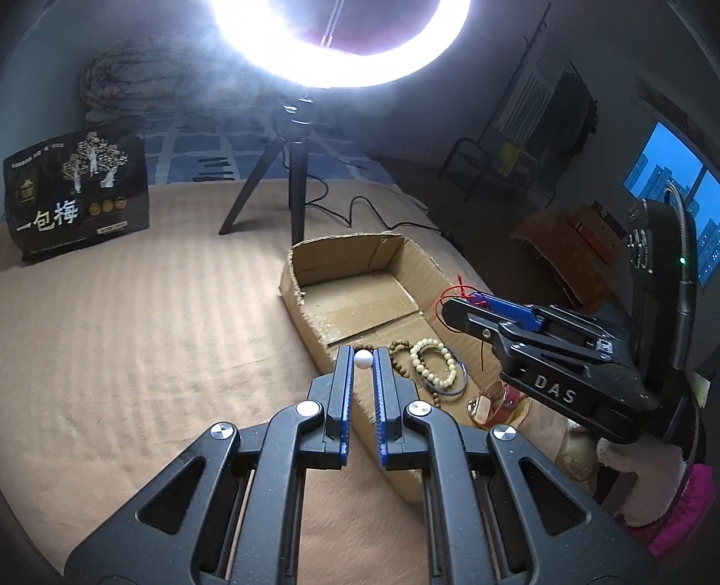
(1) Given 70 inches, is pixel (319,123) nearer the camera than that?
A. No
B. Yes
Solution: B. Yes
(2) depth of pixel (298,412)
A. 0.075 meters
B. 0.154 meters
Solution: A. 0.075 meters
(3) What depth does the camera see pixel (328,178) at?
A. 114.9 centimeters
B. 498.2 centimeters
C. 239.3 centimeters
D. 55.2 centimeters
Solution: D. 55.2 centimeters
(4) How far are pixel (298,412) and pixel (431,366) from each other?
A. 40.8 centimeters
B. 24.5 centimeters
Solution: B. 24.5 centimeters
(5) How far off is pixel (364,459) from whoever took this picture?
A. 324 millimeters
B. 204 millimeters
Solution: B. 204 millimeters
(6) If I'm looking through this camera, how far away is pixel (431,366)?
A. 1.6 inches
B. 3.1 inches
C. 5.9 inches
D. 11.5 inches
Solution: D. 11.5 inches
